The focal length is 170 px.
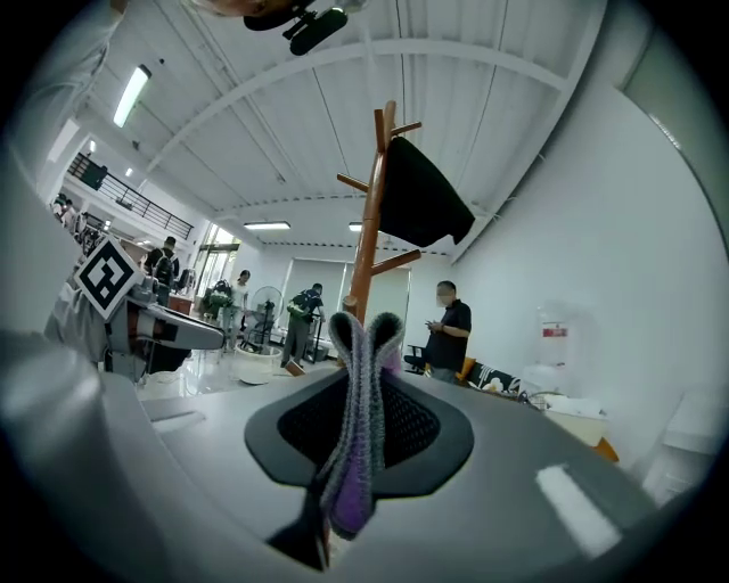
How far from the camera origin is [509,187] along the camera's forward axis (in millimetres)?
1431

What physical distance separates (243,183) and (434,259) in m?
4.244

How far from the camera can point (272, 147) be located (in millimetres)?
1647

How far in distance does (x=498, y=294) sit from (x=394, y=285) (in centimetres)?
246.2

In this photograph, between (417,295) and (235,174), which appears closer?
(235,174)

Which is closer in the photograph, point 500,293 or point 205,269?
point 500,293

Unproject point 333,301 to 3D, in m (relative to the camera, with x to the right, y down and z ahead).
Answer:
(-0.805, 0.396, 4.324)

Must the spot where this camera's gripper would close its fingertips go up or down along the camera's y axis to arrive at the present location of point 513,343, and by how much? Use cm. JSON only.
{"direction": "down", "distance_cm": 56.3}

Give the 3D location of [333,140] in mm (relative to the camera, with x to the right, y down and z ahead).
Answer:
(-349, -1599, 1556)

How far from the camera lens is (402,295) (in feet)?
13.337

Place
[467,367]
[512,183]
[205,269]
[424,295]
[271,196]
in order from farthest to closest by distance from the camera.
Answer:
[205,269] → [424,295] → [271,196] → [467,367] → [512,183]

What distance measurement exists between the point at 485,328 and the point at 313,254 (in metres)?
4.234

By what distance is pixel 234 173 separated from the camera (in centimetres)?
205.3

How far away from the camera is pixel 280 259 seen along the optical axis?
4.785 meters

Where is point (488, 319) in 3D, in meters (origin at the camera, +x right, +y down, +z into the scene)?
(1.699, 0.467, 2.064)

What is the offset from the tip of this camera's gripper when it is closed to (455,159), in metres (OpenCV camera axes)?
(1.006, -1.447, 1.428)

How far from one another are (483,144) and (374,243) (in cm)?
203.1

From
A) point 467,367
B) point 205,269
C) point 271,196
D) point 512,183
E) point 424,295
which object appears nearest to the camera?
point 512,183

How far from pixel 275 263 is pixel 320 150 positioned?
3.887 meters

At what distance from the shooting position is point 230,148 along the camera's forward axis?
5.203ft

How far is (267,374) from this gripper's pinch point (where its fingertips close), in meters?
2.378

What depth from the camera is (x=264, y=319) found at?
3.365 metres

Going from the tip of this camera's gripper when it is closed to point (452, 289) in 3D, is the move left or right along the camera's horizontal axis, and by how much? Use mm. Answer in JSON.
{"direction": "right", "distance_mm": 885}

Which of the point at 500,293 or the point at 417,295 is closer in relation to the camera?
the point at 500,293

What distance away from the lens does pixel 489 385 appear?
1510 mm

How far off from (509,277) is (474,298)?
0.954 metres

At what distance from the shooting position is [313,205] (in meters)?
2.593
